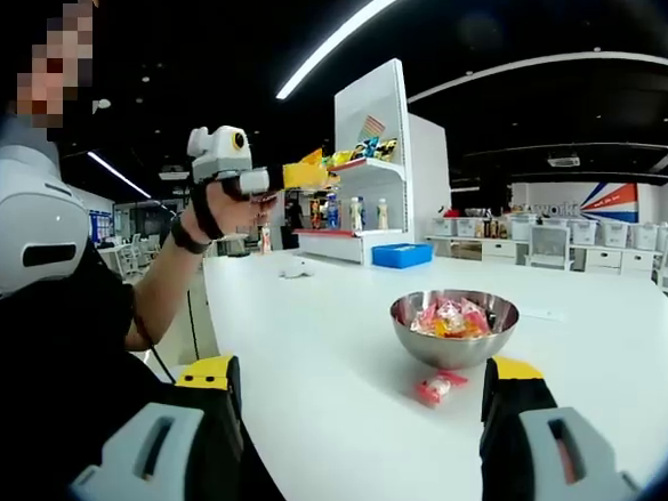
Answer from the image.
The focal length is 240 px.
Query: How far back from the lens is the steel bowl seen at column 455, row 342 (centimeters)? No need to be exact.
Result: 24
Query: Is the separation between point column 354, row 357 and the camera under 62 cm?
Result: Yes
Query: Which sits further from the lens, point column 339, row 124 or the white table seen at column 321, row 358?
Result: point column 339, row 124
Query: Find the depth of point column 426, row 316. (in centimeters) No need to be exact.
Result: 35
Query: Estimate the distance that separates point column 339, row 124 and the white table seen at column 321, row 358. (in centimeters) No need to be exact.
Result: 183
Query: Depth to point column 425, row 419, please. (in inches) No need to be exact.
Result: 8
